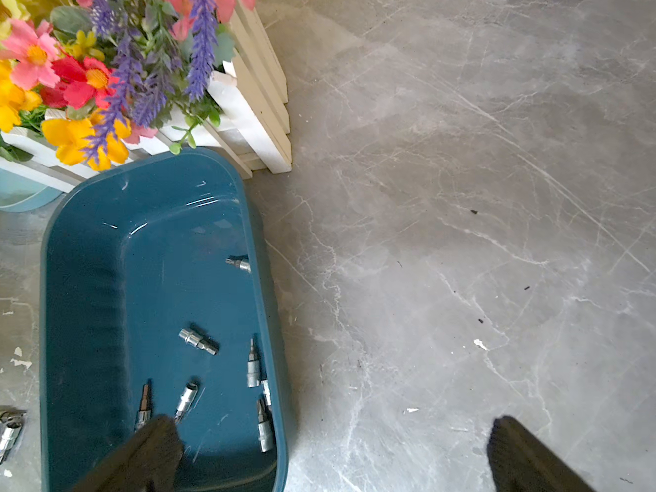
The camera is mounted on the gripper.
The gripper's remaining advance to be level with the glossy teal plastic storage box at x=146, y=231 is 22 centimeters.
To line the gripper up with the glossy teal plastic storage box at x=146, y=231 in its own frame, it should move 17 centimeters left and 4 centimeters down.
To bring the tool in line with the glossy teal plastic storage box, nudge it left.
